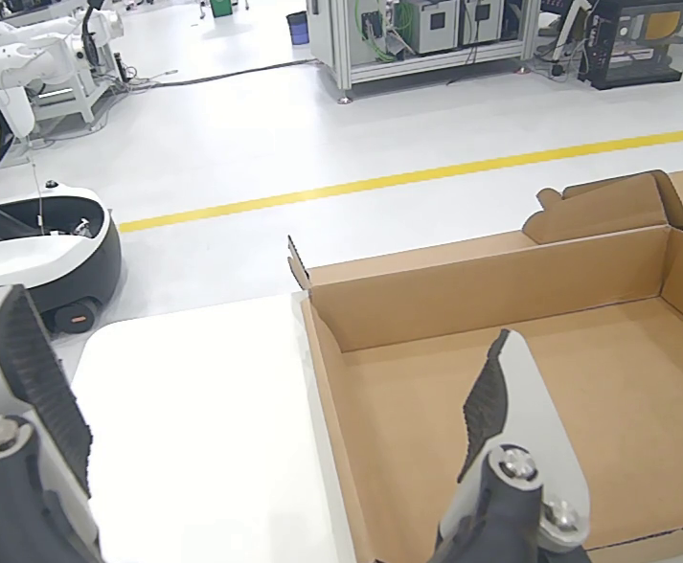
distance from camera to pixel (291, 132)?
a: 8.6 ft
b: 5.9 ft
=> a
From this vantage point, how far off is pixel (262, 503)?
a: 1.0 ft
b: 1.9 ft
c: 0.5 ft
=> a
What's the depth to pixel (89, 237)?
a: 4.7 ft
b: 2.6 ft
=> a
How far does pixel (481, 75) lie from the point of view of this shot?
a: 20.7 ft
b: 7.0 ft
c: 10.0 ft
d: 14.4 ft
=> c
Compare pixel (317, 300) with pixel (23, 240): which one is closer to the camera?
a: pixel (317, 300)
b: pixel (23, 240)
=> a
How far does the camera sit from pixel (293, 78)?
a: 20.5 ft
b: 37.8 ft
c: 69.9 ft
d: 11.1 ft
=> d
